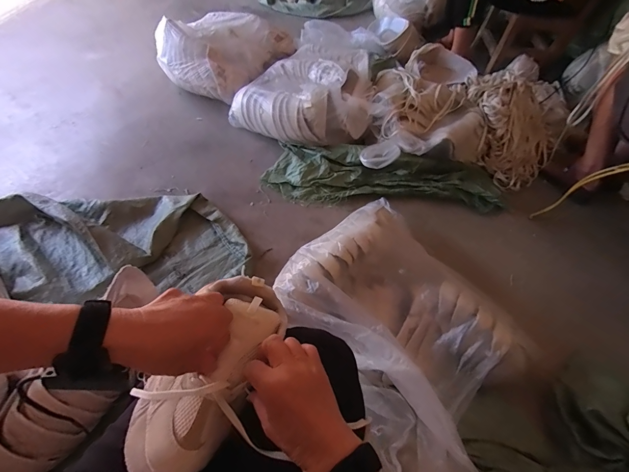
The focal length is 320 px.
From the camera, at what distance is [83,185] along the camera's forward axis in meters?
1.03

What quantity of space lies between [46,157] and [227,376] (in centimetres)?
115.5

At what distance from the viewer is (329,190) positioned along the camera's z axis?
105.6 centimetres

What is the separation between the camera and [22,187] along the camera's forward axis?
0.99 m

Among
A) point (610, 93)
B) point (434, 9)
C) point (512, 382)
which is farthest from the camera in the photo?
point (434, 9)

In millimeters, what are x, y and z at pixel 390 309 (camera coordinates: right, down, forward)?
(174, 169, 738)

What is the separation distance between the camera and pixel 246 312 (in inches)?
15.54

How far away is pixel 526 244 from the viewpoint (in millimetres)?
999

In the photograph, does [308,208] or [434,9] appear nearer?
[308,208]

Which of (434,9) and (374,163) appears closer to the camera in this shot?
(374,163)

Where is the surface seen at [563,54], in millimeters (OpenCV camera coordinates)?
(1104, -805, 1424)

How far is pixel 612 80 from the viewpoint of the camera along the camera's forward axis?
90.7 centimetres

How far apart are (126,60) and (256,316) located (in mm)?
1483

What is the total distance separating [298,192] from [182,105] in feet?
2.12

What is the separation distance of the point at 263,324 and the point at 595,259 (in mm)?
1120

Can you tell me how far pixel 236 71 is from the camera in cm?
118.9

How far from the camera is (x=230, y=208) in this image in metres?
1.01

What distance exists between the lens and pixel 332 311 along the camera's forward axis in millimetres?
657

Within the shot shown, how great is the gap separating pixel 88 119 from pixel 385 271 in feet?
3.97

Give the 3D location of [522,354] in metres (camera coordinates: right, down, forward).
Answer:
(0.465, 0.266, 0.720)

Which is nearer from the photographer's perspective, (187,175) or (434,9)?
(187,175)

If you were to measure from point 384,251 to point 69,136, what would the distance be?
1.16 metres

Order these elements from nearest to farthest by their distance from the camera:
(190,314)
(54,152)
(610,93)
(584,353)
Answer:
(190,314)
(584,353)
(610,93)
(54,152)
